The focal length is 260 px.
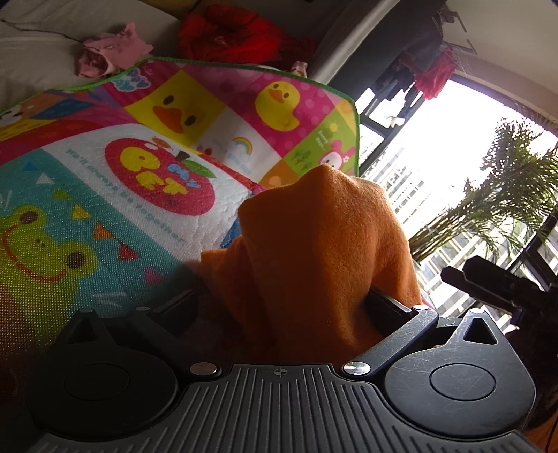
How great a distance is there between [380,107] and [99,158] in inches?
139.13

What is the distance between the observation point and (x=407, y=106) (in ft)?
8.401

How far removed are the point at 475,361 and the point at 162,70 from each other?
2.547 ft

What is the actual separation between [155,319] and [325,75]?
43.70 inches

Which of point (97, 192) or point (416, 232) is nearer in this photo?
point (97, 192)

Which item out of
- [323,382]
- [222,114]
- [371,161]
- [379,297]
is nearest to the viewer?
[323,382]

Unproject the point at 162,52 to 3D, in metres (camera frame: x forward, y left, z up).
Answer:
(0.822, 0.492, 0.750)

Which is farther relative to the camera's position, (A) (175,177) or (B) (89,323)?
(A) (175,177)

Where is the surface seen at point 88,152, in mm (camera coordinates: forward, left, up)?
(187, 179, 73)

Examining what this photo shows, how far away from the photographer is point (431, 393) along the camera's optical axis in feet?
0.154

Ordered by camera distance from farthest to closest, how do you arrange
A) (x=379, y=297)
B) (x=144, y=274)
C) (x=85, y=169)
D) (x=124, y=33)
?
(x=124, y=33)
(x=85, y=169)
(x=144, y=274)
(x=379, y=297)

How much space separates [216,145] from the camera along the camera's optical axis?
0.581 metres

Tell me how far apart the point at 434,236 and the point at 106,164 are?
206.0 centimetres

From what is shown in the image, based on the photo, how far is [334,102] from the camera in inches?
24.04

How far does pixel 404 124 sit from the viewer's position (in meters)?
2.648

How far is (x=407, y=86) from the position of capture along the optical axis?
2.212 m

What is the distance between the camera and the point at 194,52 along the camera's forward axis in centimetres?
78.4

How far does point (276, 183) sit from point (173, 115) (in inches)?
12.67

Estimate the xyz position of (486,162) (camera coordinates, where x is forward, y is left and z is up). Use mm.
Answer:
(1629, -1739, 571)

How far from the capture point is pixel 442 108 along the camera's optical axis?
228.5cm

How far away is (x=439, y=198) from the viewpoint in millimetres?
2223

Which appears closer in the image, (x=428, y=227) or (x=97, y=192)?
(x=97, y=192)

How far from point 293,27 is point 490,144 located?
1874 millimetres
